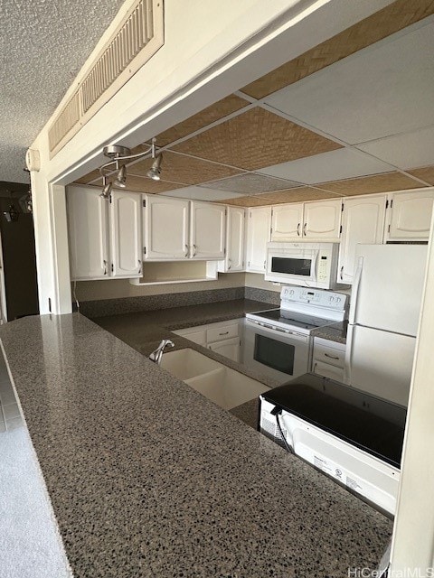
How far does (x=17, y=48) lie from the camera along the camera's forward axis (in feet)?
3.34

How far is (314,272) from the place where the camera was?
2.62 m

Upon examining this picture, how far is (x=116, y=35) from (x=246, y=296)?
10.4ft

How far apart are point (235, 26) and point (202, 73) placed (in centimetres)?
11

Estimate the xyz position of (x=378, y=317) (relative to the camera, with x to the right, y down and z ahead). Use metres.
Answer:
(1.15, 0.20, 2.06)

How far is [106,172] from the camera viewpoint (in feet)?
6.00

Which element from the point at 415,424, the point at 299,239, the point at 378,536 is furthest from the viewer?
the point at 299,239

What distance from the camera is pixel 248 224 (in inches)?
130

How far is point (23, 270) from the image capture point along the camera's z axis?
14.0 ft

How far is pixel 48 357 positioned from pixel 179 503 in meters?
1.11

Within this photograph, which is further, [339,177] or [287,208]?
[287,208]

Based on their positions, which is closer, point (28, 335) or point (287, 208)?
point (28, 335)

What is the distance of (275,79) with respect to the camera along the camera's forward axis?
2.77 ft

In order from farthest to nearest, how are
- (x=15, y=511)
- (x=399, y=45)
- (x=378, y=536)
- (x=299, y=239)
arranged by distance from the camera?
(x=299, y=239) → (x=15, y=511) → (x=399, y=45) → (x=378, y=536)

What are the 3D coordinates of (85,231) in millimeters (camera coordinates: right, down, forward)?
(-1012, -442, 2215)

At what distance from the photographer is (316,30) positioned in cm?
49

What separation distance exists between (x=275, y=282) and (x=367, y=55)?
2401 millimetres

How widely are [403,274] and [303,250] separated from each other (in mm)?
923

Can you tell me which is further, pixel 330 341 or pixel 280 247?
pixel 280 247

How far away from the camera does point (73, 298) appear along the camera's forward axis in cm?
255

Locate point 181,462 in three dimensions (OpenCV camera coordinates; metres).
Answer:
(-0.09, 0.44, 0.74)

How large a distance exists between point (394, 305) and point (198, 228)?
183 centimetres

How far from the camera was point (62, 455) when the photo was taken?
76 centimetres
